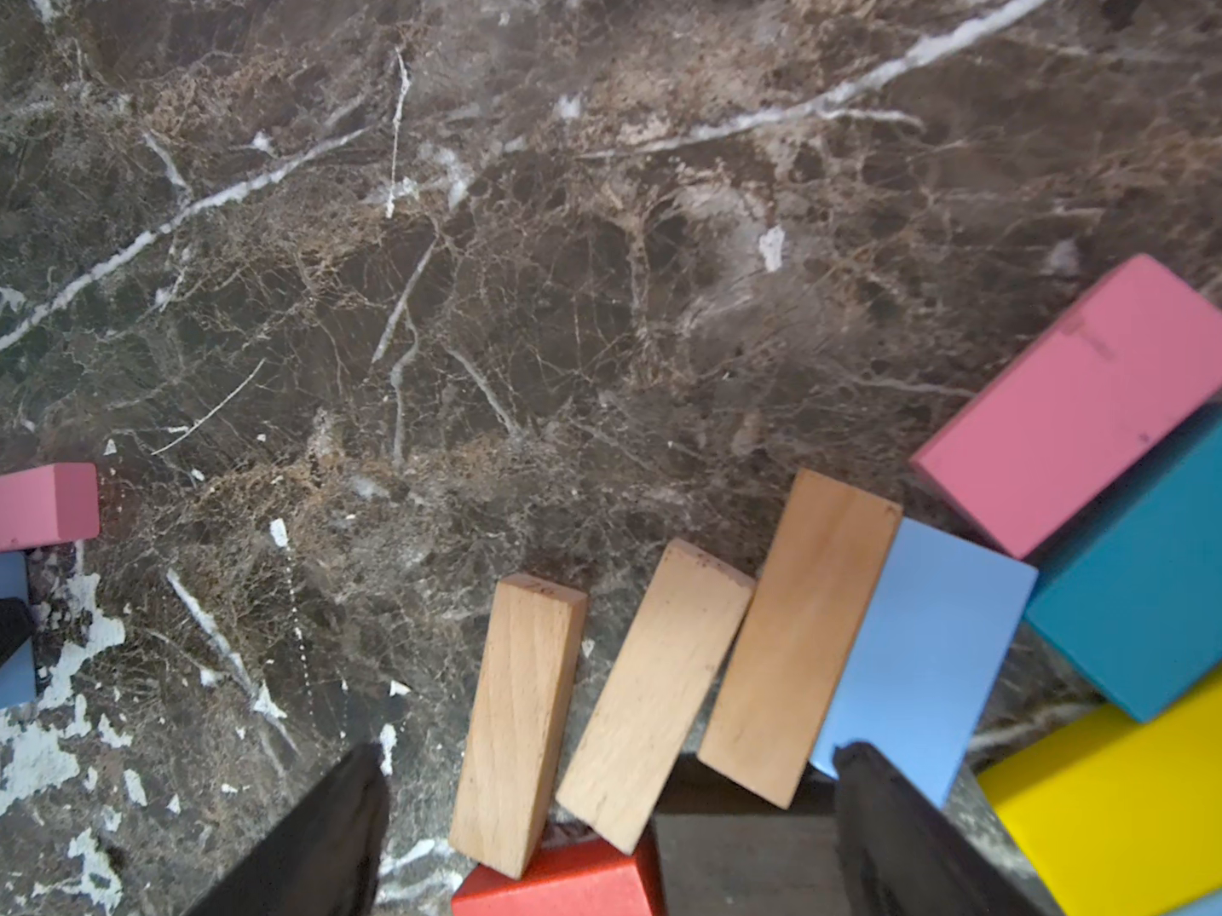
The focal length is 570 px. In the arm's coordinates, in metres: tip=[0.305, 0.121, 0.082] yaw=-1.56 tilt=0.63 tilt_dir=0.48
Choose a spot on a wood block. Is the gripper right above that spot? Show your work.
Wood block: pixel (838, 526)
Spot straight below the gripper: (679, 680)
Error right in the picture ≈ 0.039 m
Error up in the picture ≈ 0.038 m
Picture right, in the arm's axes = (cos(yaw), sin(yaw)) = (cos(-1.56), sin(-1.56)) = (0.011, -1.000)
Picture up, in the arm's axes = (-sin(yaw), cos(yaw)) = (1.000, 0.011)
Move = error right × picture right + error up × picture up = 0.039 × (0.011, -1.000) + 0.038 × (1.000, 0.011) = (0.038, -0.039) m
Target = tip + move = (0.305, 0.121) + (0.038, -0.039) = (0.343, 0.082) m
Length of the move = √(0.038² + (-0.039)²) = 0.054 m
Lined up (within 0.02 m)? 0.054 ≥ 0.02, so no
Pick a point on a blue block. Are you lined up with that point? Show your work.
Blue block: pixel (951, 593)
Spot straight below the gripper: (679, 680)
Error right in the picture ≈ 0.063 m
Error up in the picture ≈ 0.023 m
Picture right, in the arm's axes = (cos(yaw), sin(yaw)) = (cos(-1.56), sin(-1.56)) = (0.011, -1.000)
Picture up, in the arm's axes = (-sin(yaw), cos(yaw)) = (1.000, 0.011)
Move = error right × picture right + error up × picture up = 0.063 × (0.011, -1.000) + 0.023 × (1.000, 0.011) = (0.024, -0.063) m
Target = tip + move = (0.305, 0.121) + (0.024, -0.063) = (0.329, 0.058) m
Length of the move = √(0.024² + (-0.063)²) = 0.067 m
Lined up (within 0.02 m)? 0.067 ≥ 0.02, so no
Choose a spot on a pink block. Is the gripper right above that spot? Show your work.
Pink block: pixel (1144, 348)
Spot straight below the gripper: (679, 680)
Error right in the picture ≈ 0.101 m
Error up in the picture ≈ 0.074 m
Picture right, in the arm's axes = (cos(yaw), sin(yaw)) = (cos(-1.56), sin(-1.56)) = (0.011, -1.000)
Picture up, in the arm's axes = (-sin(yaw), cos(yaw)) = (1.000, 0.011)
Move = error right × picture right + error up × picture up = 0.101 × (0.011, -1.000) + 0.074 × (1.000, 0.011) = (0.075, -0.100) m
Target = tip + move = (0.305, 0.121) + (0.075, -0.100) = (0.380, 0.021) m
Length of the move = √(0.075² + (-0.100)²) = 0.125 m
Lined up (within 0.02 m)? 0.125 ≥ 0.02, so no
